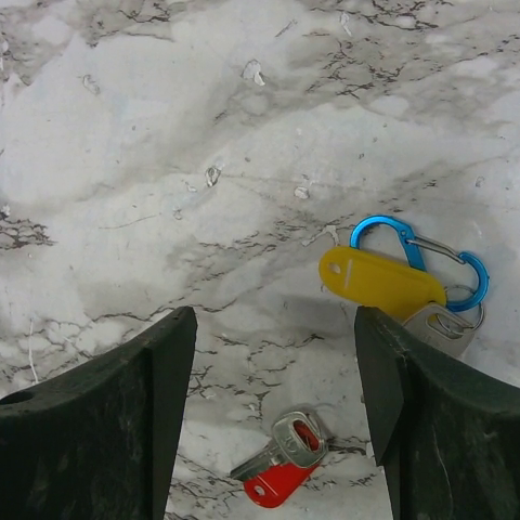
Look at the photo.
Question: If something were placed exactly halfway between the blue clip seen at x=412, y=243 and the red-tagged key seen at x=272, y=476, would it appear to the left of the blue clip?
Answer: yes

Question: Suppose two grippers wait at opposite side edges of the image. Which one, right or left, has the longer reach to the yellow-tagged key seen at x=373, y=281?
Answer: left

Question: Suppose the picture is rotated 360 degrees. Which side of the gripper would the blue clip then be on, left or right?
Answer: right

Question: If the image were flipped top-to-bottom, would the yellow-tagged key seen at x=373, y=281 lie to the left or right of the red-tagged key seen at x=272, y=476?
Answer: right

